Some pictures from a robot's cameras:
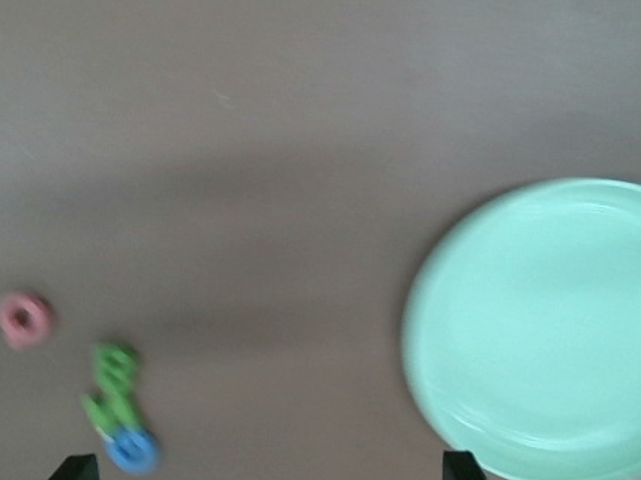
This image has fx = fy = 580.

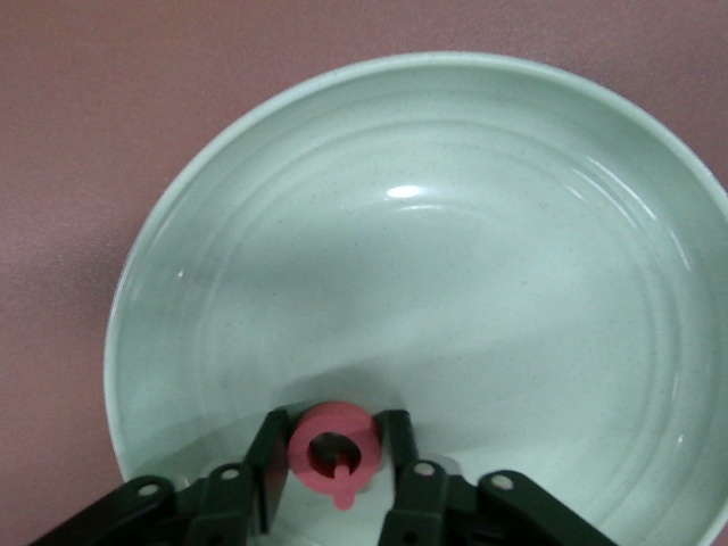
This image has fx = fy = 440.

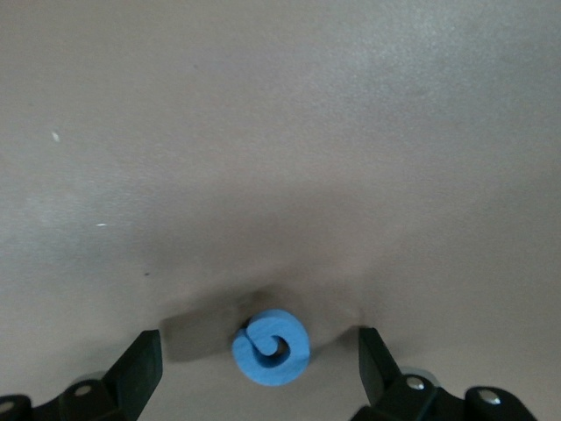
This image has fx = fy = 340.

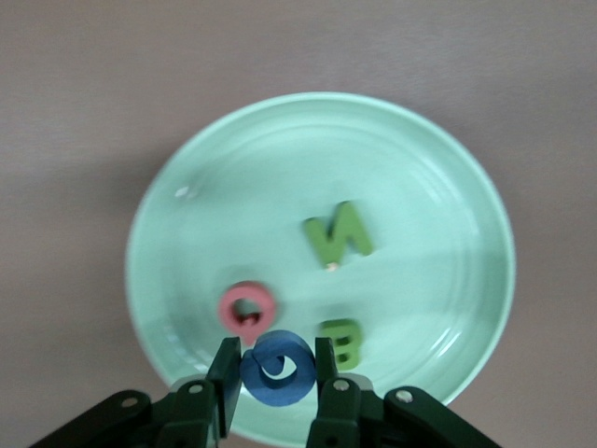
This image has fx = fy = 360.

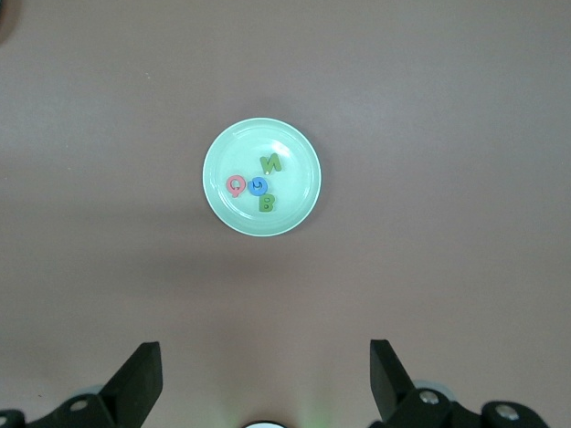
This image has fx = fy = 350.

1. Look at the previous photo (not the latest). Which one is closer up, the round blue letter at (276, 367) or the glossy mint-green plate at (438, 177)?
The round blue letter.
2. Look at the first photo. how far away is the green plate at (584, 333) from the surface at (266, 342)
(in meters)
0.206 meters.
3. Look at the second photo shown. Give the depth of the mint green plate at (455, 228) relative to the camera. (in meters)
0.143 meters.
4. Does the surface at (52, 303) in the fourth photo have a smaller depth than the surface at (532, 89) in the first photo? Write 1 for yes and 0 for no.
1
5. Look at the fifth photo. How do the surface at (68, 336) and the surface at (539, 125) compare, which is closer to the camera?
The surface at (539, 125).
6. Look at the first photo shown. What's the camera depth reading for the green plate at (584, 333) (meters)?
0.370 meters.
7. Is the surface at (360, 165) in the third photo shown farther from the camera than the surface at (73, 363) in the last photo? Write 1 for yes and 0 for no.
0
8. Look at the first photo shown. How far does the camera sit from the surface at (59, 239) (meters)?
0.385 meters.
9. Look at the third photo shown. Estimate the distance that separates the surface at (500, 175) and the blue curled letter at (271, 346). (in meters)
0.118 meters.
